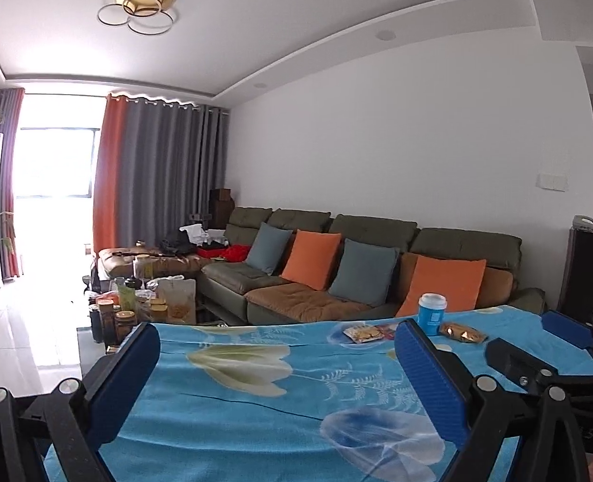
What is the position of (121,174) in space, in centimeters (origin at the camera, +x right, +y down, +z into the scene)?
(-214.2, -82.8, 306.6)

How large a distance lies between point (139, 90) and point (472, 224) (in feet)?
12.22

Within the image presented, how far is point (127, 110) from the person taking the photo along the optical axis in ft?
9.74

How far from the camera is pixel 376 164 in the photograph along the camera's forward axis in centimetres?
218.3

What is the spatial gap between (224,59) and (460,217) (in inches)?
102.07

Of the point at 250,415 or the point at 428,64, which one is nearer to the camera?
the point at 250,415

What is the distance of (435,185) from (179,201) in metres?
3.10

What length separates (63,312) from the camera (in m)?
1.86

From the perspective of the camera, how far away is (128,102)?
2.96 m

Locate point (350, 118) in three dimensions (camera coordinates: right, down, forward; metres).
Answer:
(0.483, -1.062, 2.363)

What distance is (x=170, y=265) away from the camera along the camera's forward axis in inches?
89.08

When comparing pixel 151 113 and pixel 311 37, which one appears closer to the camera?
pixel 311 37

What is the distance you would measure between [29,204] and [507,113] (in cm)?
474.0

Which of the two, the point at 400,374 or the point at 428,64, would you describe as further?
the point at 428,64

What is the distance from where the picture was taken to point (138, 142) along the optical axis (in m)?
3.15

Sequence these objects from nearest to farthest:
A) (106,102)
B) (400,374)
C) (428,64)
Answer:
1. (400,374)
2. (428,64)
3. (106,102)

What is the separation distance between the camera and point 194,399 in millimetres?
294

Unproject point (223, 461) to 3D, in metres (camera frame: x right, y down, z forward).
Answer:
(-0.063, 0.203, 0.205)

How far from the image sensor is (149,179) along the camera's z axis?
10.894 ft

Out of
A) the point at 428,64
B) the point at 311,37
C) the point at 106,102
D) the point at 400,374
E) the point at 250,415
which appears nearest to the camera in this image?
the point at 250,415

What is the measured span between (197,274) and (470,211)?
2164mm

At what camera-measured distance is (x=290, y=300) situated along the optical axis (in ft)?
5.56

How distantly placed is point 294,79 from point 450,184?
81.92 inches
